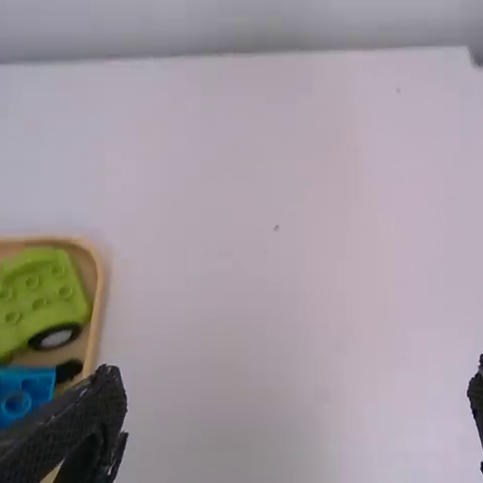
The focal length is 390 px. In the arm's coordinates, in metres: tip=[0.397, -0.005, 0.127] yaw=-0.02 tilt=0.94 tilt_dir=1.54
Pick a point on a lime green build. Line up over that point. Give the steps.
Lime green build: at (46, 292)
Where the gripper would land: (288, 424)
Error right in the picture ≈ -0.149 m
Error up in the picture ≈ 0.073 m
Picture right, in the arm's axes = (cos(yaw), sin(yaw)) = (cos(-0.02), sin(-0.02)) = (1.000, -0.020)
Picture up, in the arm's axes = (-sin(yaw), cos(yaw)) = (0.020, 1.000)
Move = error right × picture right + error up × picture up = -0.149 × (1.000, -0.020) + 0.073 × (0.020, 1.000) = (-0.148, 0.076) m
Goal = tip + move = (0.397, -0.005) + (-0.148, 0.076) = (0.249, 0.071) m
Length of the move = √((-0.148)² + 0.076²) = 0.166 m
Lined up already (within 0.02 m)? 0.166 ≥ 0.02, so no
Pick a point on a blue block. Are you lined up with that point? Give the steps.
Blue block: at (14, 399)
Where the gripper would land: (288, 424)
Error right in the picture ≈ -0.152 m
Error up in the picture ≈ 0.011 m
Picture right, in the arm's axes = (cos(yaw), sin(yaw)) = (cos(-0.02), sin(-0.02)) = (1.000, -0.020)
Picture up, in the arm's axes = (-sin(yaw), cos(yaw)) = (0.020, 1.000)
Move = error right × picture right + error up × picture up = -0.152 × (1.000, -0.020) + 0.011 × (0.020, 1.000) = (-0.152, 0.014) m
Goal = tip + move = (0.397, -0.005) + (-0.152, 0.014) = (0.245, 0.009) m
Length of the move = √((-0.152)² + 0.014²) = 0.153 m
Lined up (within 0.02 m)? 0.153 ≥ 0.02, so no
